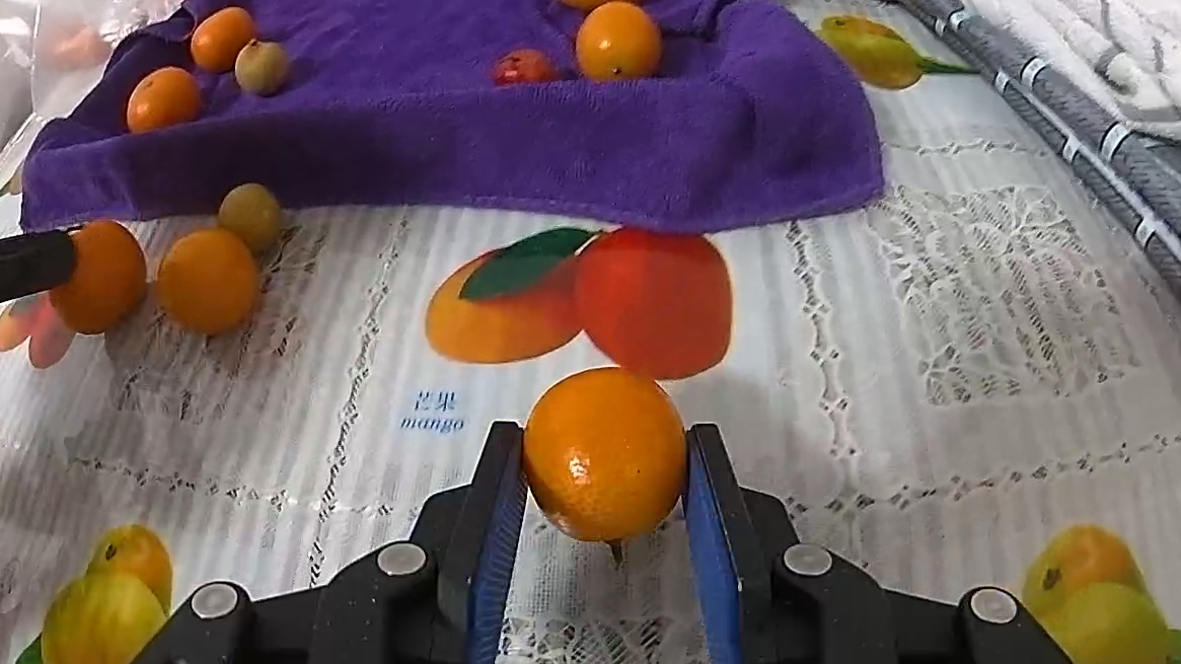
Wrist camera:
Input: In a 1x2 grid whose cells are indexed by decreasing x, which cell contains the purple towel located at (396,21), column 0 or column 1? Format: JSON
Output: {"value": "column 1"}
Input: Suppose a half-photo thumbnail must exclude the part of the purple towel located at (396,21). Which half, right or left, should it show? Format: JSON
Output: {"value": "right"}
